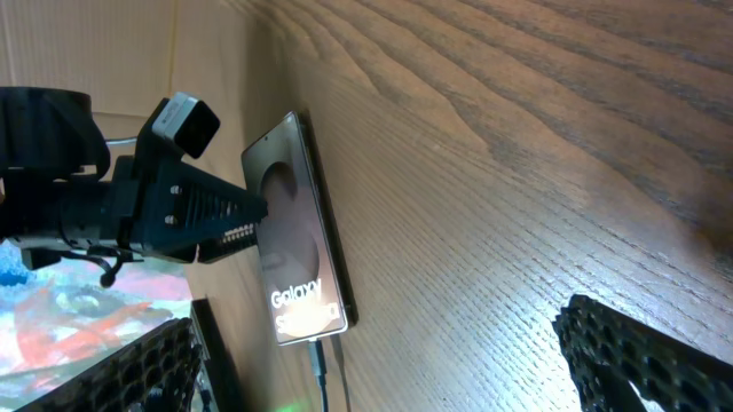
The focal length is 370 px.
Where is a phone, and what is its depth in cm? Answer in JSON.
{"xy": [301, 261], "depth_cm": 26.8}
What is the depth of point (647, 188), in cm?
11.3
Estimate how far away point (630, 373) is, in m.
0.07
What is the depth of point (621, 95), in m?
0.12
